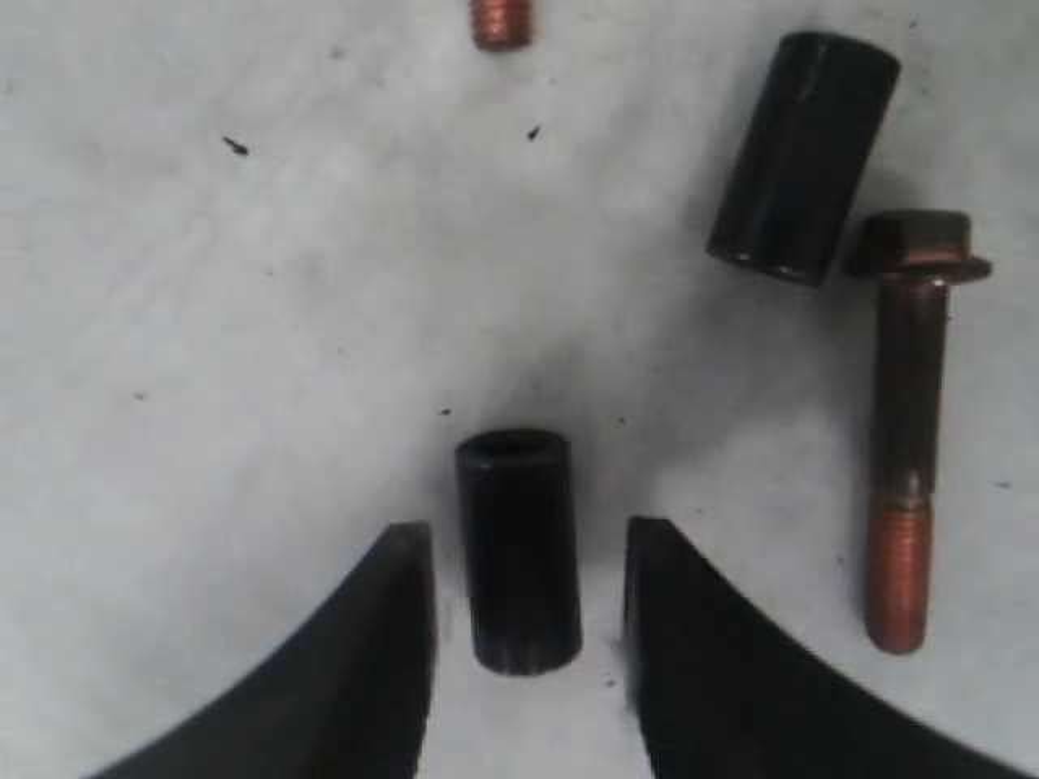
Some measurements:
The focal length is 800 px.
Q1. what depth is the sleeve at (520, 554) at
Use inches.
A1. About 4.8 in

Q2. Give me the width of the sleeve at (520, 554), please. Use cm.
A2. About 1.8 cm

